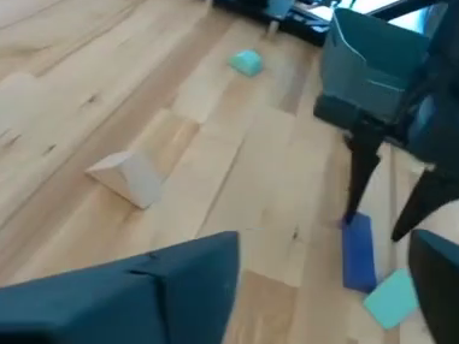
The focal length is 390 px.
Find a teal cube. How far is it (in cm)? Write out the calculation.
Pixel: (393, 301)
Edges: (382, 284), (409, 314)
Size in the image = √((409 − 382)² + (314 − 284)²) = 40 px
True size ≈ 3.1 cm
Depth = focal length × true size / size in the image = 390 × 3.1 / 40 = 30.2 cm
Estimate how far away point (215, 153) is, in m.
0.380
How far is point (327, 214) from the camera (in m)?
0.373
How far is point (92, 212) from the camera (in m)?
0.292
